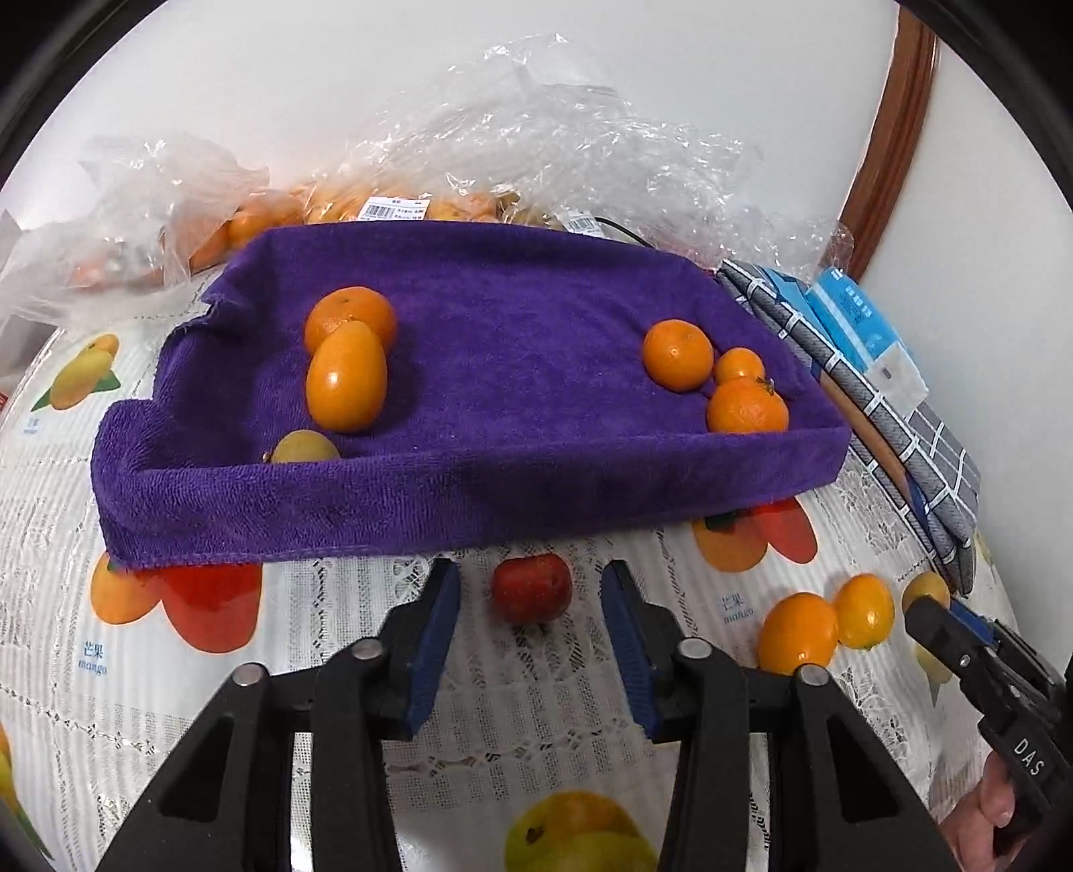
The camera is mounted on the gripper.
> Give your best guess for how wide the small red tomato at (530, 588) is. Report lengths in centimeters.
2.3cm
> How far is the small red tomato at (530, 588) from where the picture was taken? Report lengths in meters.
0.115m
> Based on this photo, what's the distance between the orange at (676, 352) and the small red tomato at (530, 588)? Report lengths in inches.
5.8in
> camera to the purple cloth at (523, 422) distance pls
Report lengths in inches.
6.9in
